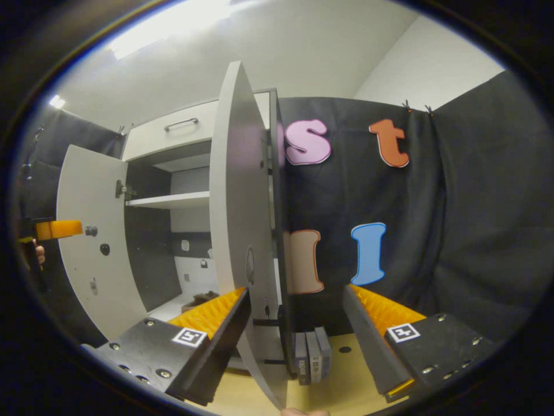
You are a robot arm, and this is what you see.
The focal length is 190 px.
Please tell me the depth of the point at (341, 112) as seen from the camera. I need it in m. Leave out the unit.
0.689

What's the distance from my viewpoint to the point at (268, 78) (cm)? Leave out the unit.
150.8

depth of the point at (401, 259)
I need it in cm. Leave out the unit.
60.6

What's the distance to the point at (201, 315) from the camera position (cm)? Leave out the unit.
9.3

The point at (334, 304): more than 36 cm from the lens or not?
Yes

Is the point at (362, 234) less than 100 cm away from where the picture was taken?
Yes

